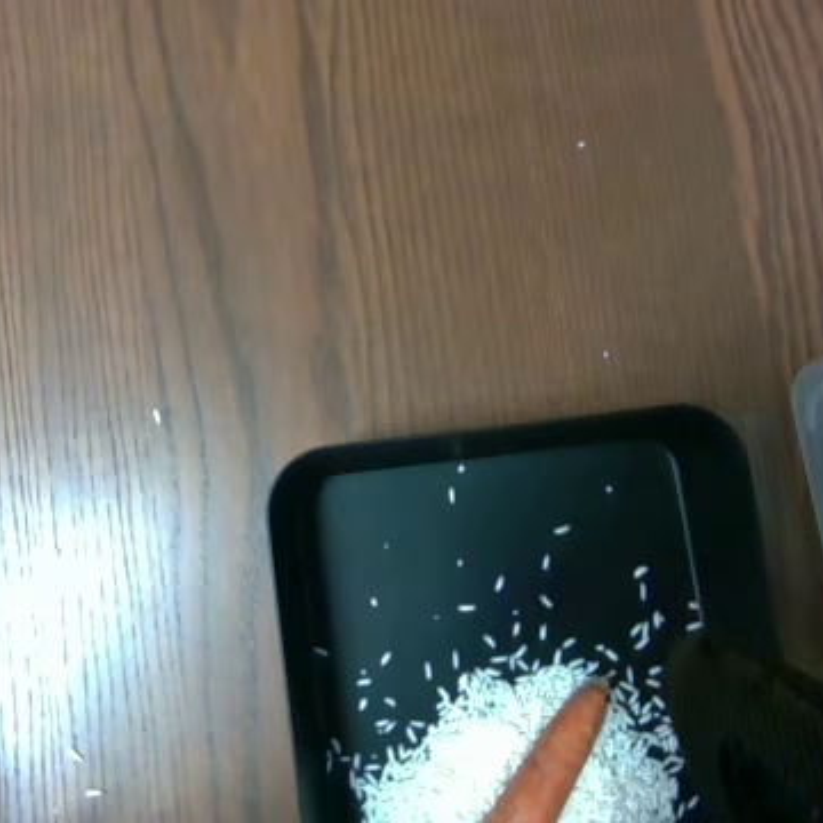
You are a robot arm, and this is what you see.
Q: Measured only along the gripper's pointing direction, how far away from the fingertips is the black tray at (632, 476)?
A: Roughly 20.6 cm.
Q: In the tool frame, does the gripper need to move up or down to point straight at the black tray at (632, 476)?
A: Down.
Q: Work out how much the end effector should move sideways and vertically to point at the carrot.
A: 8.9 cm to the right, 18.8 cm down.
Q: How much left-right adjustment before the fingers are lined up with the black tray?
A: 13.8 cm to the right.
